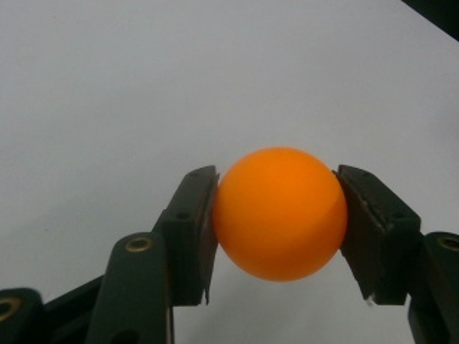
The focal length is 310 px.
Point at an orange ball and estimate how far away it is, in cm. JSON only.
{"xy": [278, 207], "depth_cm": 6.9}
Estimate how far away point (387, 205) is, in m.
0.073
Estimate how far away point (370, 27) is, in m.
0.355
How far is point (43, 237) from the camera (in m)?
0.151
